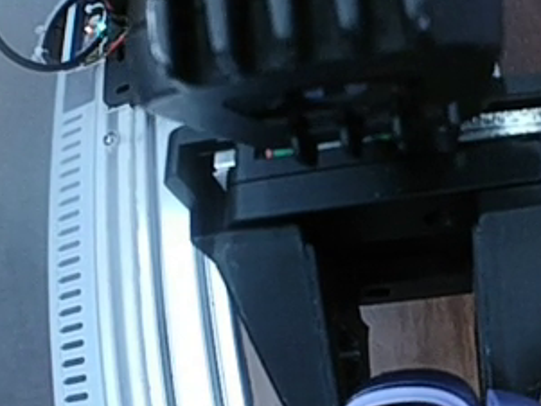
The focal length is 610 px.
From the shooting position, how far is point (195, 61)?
5.4 centimetres

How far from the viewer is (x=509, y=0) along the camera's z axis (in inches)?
14.17

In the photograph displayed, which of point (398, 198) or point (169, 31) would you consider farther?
point (398, 198)

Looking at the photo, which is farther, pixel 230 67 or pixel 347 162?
pixel 347 162

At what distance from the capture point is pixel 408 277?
0.157m

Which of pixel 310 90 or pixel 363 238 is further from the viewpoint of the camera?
pixel 363 238

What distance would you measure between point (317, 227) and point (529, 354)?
0.049 m

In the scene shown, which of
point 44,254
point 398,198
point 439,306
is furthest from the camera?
point 44,254

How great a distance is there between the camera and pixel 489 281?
10.6cm

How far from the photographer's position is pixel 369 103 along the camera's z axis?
71 millimetres

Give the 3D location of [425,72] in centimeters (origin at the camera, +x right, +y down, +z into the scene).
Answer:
(1.5, -1.3, 5.9)

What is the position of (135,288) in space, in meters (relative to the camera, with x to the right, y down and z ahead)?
(-0.083, 0.051, 0.366)

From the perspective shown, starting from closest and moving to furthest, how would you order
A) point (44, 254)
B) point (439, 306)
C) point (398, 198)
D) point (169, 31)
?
point (169, 31) → point (398, 198) → point (439, 306) → point (44, 254)

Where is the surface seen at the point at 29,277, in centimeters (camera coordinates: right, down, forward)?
(-16.7, 4.8, 39.7)

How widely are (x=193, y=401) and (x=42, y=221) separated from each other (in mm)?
173

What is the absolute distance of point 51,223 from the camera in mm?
409

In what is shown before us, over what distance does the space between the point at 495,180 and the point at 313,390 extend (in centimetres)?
5.3

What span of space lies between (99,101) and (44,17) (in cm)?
13.7

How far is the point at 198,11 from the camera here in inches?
2.10

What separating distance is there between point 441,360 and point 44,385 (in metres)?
0.246

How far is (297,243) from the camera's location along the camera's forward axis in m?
0.119

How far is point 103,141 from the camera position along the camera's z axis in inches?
16.37

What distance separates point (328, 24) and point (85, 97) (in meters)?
0.425
